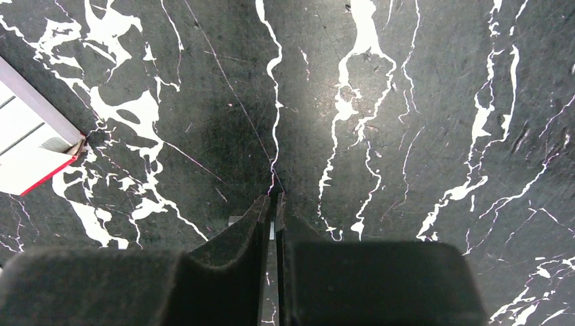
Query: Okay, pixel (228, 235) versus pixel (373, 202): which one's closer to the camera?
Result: That's pixel (228, 235).
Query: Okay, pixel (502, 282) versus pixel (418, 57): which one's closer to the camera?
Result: That's pixel (418, 57).
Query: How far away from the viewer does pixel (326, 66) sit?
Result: It's roughly 0.12 m from the lens.
